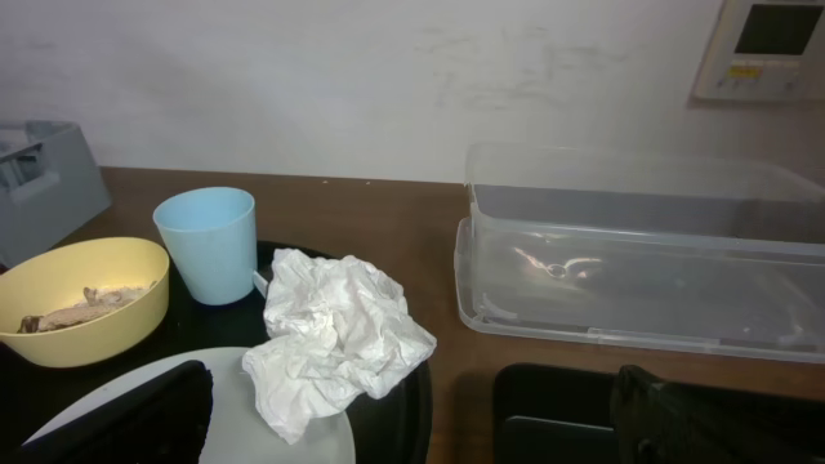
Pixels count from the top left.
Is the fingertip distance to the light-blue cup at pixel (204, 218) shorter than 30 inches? Yes.
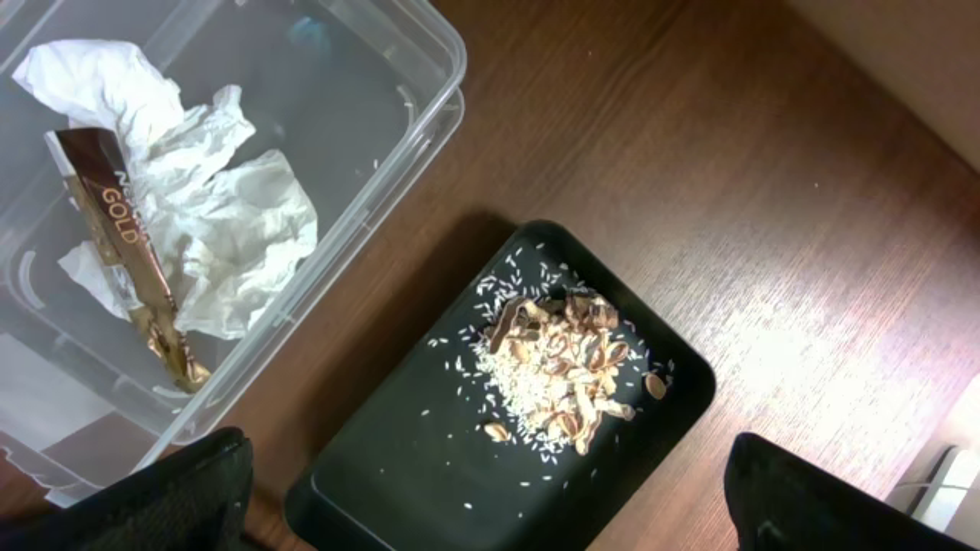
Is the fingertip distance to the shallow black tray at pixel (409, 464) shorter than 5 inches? No.
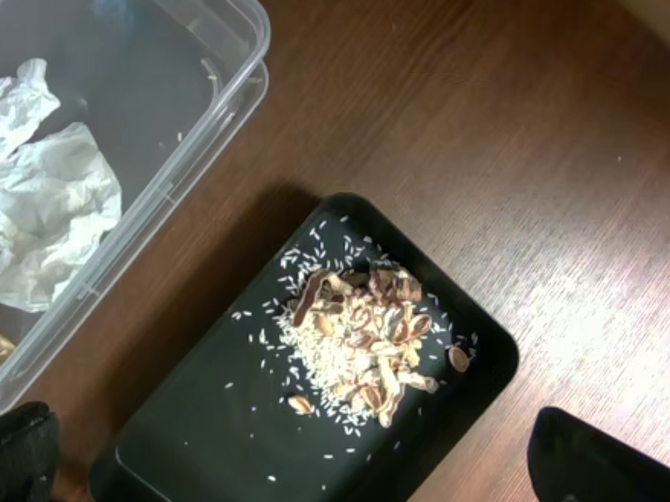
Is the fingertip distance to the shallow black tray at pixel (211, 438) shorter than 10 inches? No.
